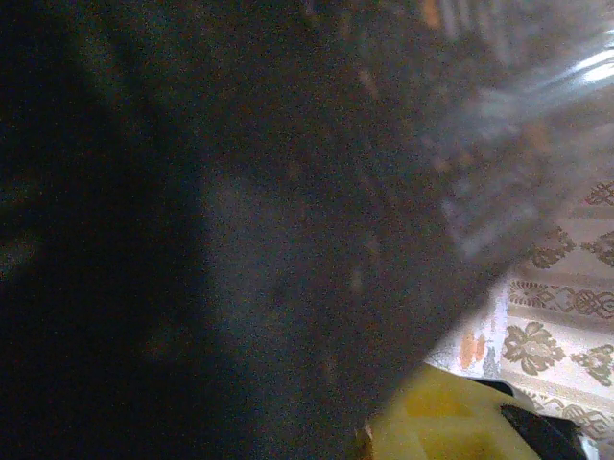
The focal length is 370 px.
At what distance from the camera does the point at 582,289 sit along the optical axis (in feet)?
1.542

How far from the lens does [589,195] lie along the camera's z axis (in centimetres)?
48.7

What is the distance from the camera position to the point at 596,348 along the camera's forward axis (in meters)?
0.449

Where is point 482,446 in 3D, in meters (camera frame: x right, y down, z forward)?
(0.027, 0.034, 0.059)

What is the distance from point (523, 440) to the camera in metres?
0.054

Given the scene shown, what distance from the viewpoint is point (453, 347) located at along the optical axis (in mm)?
333

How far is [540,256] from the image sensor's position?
50.9cm

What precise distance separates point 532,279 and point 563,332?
0.075 meters

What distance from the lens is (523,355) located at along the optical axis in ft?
1.631

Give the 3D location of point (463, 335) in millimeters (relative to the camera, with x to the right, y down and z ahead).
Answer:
(146, 100, 352)

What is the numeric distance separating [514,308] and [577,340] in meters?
0.079

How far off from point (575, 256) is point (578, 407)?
186mm

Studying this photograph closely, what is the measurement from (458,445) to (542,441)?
12 mm

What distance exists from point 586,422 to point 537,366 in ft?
0.240

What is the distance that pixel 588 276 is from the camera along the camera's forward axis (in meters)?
0.469

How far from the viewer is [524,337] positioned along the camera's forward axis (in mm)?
501

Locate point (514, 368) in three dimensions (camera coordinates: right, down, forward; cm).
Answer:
(27.6, 18.7, 50.1)
